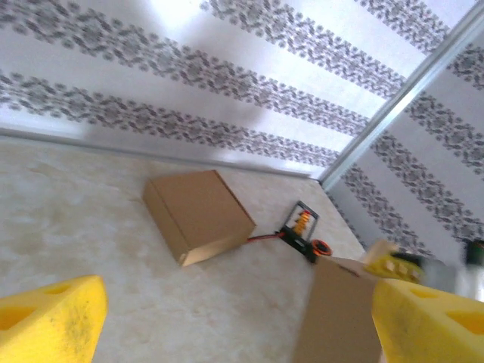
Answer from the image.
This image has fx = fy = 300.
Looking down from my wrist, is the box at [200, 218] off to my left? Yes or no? yes
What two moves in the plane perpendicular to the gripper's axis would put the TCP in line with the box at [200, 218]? left 65 mm and down 204 mm
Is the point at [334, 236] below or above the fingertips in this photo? above
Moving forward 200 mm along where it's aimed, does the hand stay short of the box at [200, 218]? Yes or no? yes
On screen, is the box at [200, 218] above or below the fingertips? above
